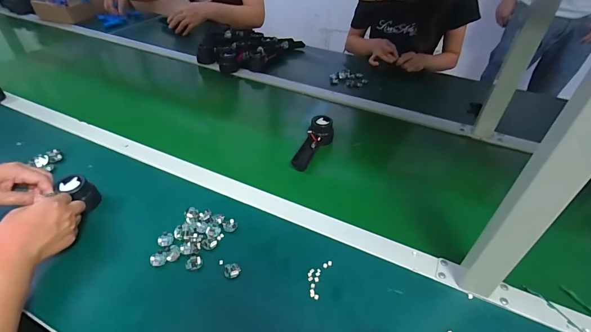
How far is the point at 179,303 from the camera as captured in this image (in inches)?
17.63

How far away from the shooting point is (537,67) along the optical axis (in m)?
1.435

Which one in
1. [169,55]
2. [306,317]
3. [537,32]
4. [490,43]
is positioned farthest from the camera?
[490,43]

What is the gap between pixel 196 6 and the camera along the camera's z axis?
3.953 ft

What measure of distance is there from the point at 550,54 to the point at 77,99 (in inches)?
84.51

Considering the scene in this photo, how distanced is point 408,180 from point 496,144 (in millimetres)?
480

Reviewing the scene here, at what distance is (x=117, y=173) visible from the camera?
631 millimetres

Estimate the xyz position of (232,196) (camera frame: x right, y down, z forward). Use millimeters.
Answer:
(-119, 58, 599)

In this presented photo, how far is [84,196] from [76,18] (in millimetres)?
1005

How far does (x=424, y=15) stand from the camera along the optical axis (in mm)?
928

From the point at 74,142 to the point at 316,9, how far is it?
160.8 centimetres

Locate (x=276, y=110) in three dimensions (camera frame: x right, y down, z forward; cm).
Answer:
(-11.9, -34.2, 194.3)

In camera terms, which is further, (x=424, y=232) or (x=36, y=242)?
(x=424, y=232)

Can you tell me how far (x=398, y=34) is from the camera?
1.038m

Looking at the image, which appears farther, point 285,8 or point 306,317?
point 285,8

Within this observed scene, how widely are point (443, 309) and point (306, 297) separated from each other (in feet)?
0.615

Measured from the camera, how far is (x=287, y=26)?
81.54 inches

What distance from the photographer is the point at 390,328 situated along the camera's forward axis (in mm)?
421

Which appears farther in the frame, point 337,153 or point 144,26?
point 337,153

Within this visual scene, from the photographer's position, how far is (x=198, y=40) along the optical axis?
1175mm

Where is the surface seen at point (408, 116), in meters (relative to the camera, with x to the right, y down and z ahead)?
(0.295, -0.129, 0.831)

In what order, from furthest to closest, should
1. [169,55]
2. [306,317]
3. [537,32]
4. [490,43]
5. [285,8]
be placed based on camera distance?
[285,8] → [490,43] → [169,55] → [537,32] → [306,317]

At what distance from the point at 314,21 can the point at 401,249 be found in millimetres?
1754
